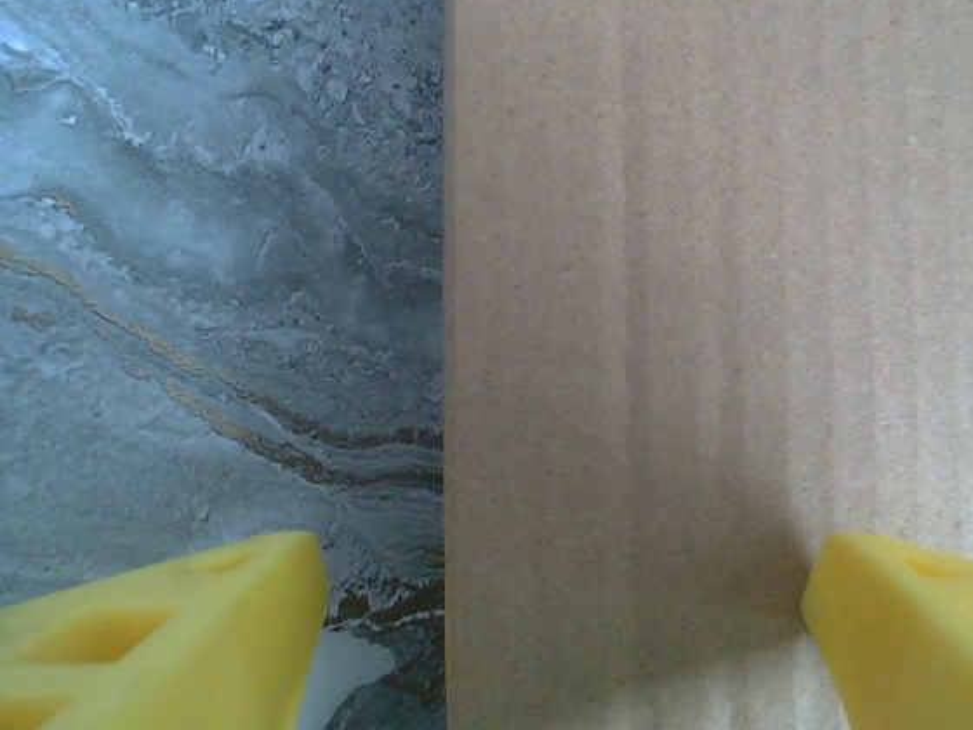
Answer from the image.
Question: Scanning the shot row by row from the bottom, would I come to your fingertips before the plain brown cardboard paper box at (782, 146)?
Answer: Yes.

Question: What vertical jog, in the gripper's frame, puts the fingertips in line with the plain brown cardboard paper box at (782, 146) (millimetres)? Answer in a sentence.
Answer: That's 50 millimeters up, gripper frame.

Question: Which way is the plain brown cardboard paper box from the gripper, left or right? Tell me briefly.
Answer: Right, that's it.

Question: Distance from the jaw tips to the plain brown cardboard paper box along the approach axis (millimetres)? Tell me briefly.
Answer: Still 38 millimeters.

